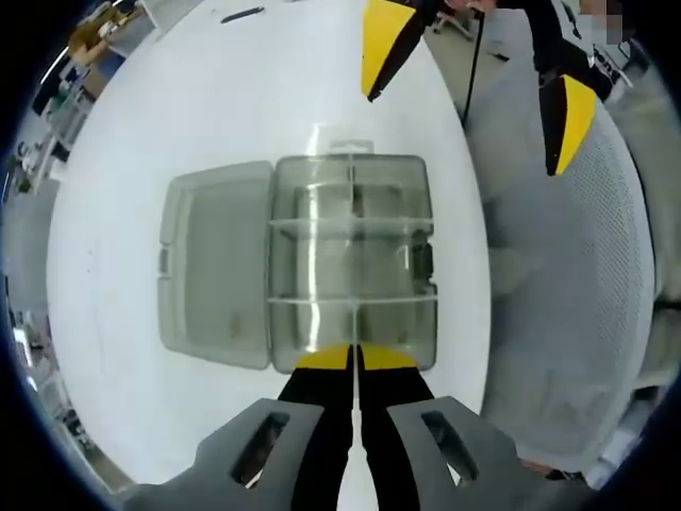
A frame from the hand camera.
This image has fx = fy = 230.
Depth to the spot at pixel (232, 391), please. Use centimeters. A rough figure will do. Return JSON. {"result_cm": 17}
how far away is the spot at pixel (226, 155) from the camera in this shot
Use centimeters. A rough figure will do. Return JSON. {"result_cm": 21}
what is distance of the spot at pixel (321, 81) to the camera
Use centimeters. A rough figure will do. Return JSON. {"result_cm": 23}
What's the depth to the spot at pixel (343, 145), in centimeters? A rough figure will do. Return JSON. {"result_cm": 17}
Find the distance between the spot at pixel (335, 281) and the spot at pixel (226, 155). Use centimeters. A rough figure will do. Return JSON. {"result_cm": 18}
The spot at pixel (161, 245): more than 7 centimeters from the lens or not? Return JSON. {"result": true}
